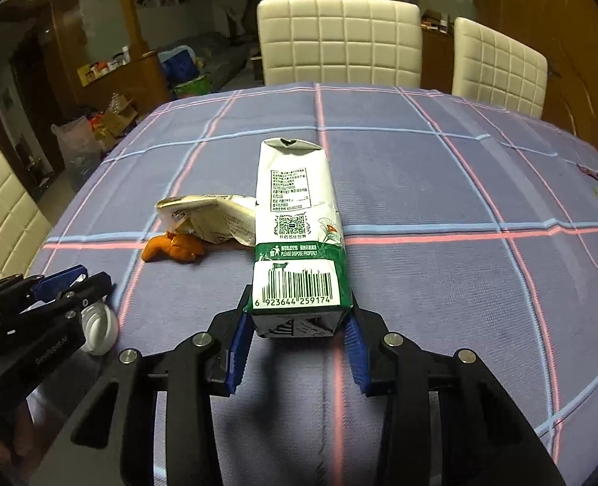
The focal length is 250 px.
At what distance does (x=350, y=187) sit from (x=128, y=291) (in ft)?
0.66

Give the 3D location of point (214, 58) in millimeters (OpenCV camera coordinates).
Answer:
(-1331, -2874, 2995)

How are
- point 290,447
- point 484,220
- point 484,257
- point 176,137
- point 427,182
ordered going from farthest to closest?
point 176,137 → point 427,182 → point 484,220 → point 484,257 → point 290,447

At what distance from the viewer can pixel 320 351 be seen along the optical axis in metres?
0.13

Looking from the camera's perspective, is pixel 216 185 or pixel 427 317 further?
pixel 216 185

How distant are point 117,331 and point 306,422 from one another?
0.458 feet

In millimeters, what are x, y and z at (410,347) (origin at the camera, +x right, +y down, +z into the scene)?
(37, 35, 72)

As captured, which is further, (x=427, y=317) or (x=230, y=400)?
(x=427, y=317)

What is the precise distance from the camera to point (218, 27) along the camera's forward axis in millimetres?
3761

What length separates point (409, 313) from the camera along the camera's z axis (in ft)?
0.45

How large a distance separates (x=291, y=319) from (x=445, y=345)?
99 mm

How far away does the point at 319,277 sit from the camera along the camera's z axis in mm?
96

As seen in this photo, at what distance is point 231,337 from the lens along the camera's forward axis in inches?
3.12

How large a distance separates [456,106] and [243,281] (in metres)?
0.46

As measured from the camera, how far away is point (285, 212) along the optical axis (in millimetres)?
111

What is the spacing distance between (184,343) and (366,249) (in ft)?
0.43

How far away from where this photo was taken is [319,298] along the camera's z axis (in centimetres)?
9.2

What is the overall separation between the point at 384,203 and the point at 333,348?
0.402ft

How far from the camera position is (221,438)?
0.322 feet

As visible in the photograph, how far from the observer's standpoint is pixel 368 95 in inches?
14.07

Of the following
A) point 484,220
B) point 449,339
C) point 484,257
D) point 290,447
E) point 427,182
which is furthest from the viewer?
point 427,182

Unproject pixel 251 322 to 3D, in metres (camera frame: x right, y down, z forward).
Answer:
(-0.020, 0.033, 0.099)

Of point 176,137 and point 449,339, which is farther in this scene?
point 176,137
